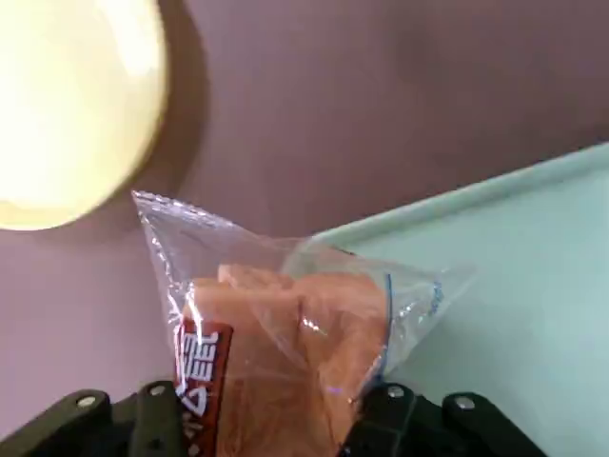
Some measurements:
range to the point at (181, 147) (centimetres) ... 21.3
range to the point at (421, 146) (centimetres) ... 19.0
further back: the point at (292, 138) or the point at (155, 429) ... point at (292, 138)
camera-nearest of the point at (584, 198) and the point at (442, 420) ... point at (442, 420)
